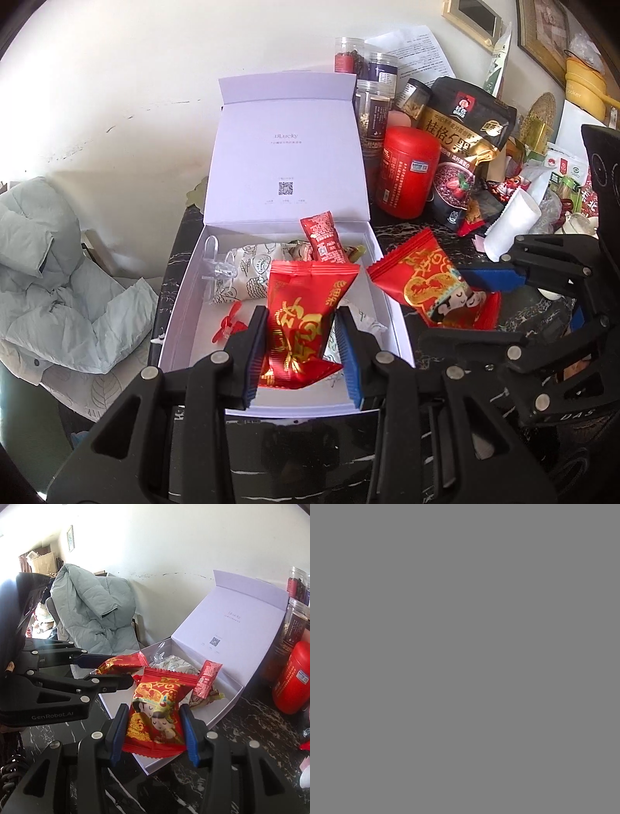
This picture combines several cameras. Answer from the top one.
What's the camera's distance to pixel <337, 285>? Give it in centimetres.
about 11cm
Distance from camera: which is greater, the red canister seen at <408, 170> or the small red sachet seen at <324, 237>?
the red canister
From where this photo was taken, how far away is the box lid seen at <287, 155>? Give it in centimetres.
about 32cm
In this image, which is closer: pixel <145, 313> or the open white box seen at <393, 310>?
the open white box seen at <393, 310>
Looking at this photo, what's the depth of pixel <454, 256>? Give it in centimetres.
about 34cm
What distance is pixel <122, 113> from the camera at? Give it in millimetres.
about 363mm
